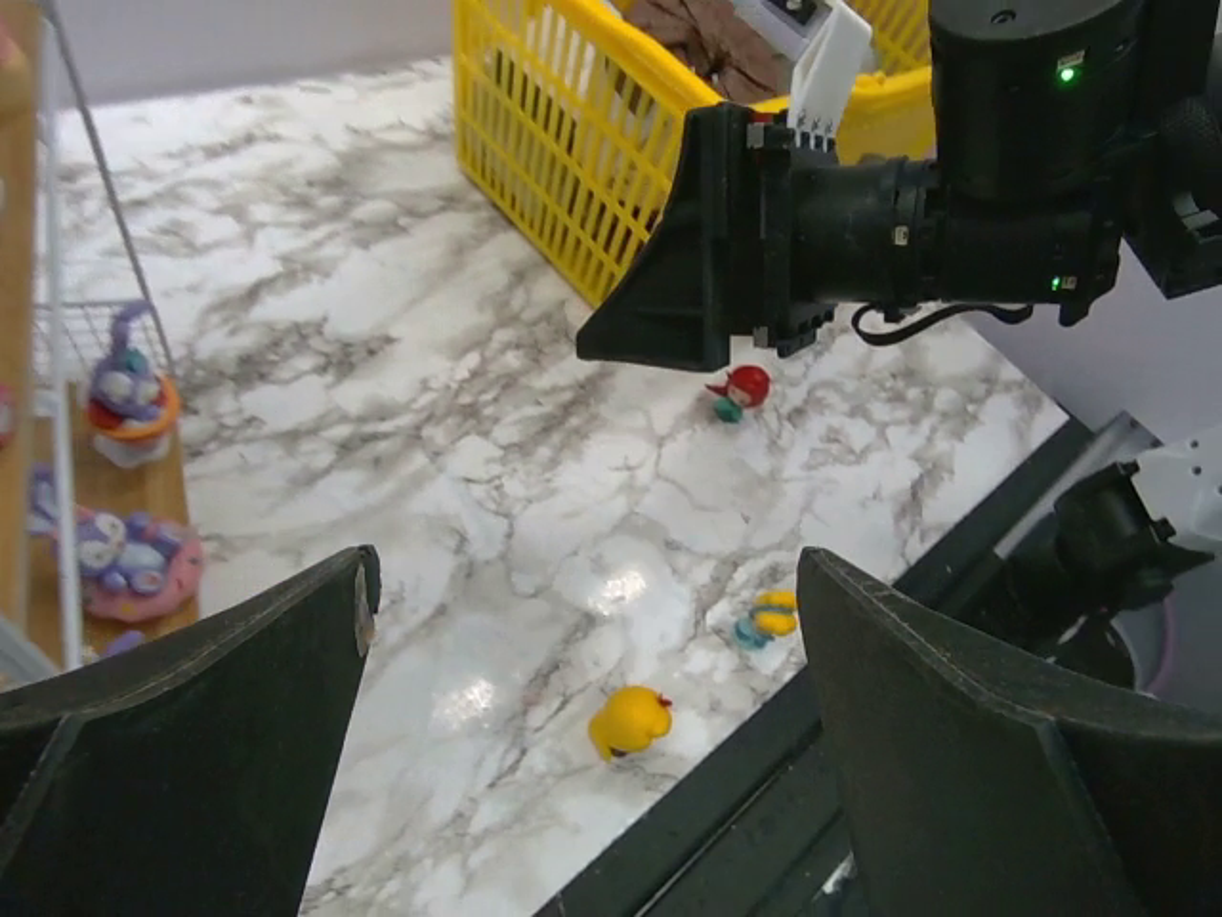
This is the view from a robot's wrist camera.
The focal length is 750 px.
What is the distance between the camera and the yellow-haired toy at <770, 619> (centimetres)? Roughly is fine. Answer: 49 cm.
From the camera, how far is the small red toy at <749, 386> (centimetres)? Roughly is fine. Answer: 59 cm.
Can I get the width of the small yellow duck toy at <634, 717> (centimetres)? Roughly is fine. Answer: 3 cm.
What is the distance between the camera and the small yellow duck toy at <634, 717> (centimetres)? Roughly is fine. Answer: 42 cm.
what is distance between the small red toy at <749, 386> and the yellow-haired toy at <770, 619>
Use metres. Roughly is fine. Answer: 0.20 m.
